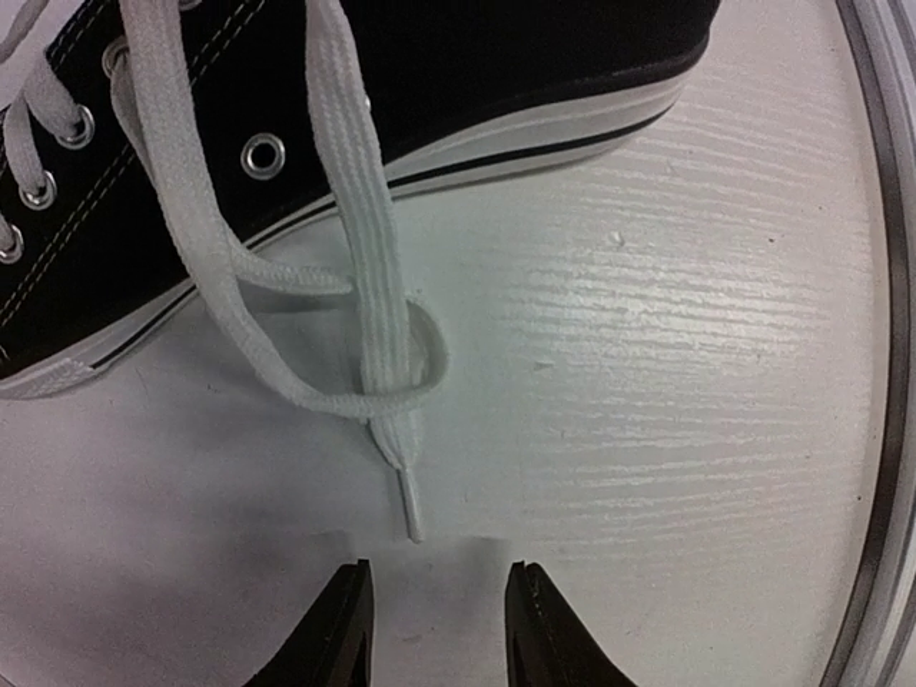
<question>Find the gripper displacement, left-right and up-down in the camera view, that aligns it with the shoe at pixel (444, 92). Measure in centimetres. Reply in plain English.</question>
<answer>Depth aside, aligning with the shoe at pixel (444, 92) needs a move of 0.1 centimeters to the left and 9.2 centimeters up.</answer>
<question>How far must I push the gripper forward so the fingertips line up with the shoe at pixel (444, 92) in centimetres? Reply in plain English.</question>
<answer>The shoe at pixel (444, 92) lies ahead of the gripper tips, along the gripper axis, by 2.9 centimeters.</answer>
<question>How far ahead of the fingertips is the long white cloth shoelace, measured along the gripper's pointing direction in centimetres? Reply in plain English.</question>
<answer>Counting only the direction the gripper points, the long white cloth shoelace is ahead of the jaw tips by 3.1 centimeters.</answer>
<question>Please state the horizontal and vertical adjustment that aligns the gripper's axis with the long white cloth shoelace. Measure in centimetres. Reply in plain English.</question>
<answer>To line the gripper up with the long white cloth shoelace, it should move 0.9 centimeters to the left and 3.8 centimeters up.</answer>
